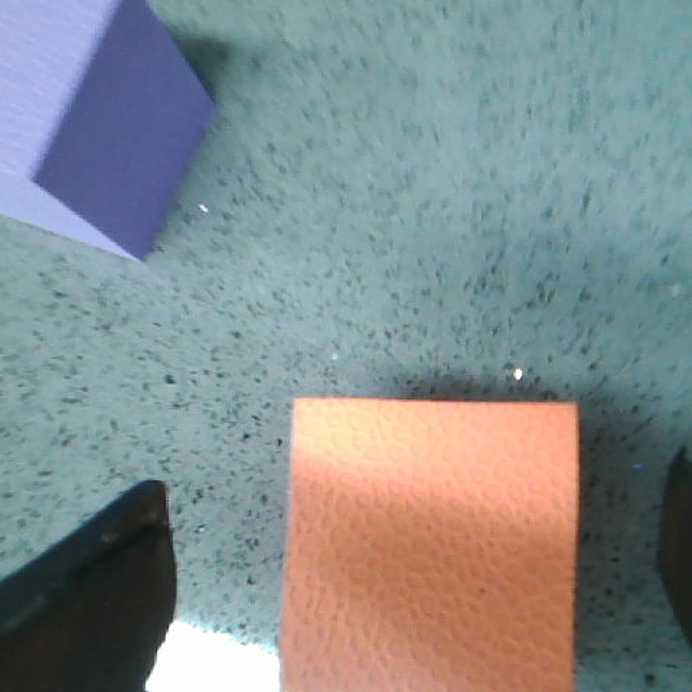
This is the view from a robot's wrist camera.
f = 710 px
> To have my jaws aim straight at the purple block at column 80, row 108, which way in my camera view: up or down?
Aiming the end effector at the purple block at column 80, row 108 requires, in the camera image, a move up.
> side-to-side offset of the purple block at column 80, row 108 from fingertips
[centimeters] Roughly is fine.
Taken left-right from the claw, the purple block at column 80, row 108 is located 9 cm to the left.
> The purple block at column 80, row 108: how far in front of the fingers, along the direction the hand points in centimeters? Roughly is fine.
Along where the gripper points, the separation between its tips and the purple block at column 80, row 108 is 9 cm.
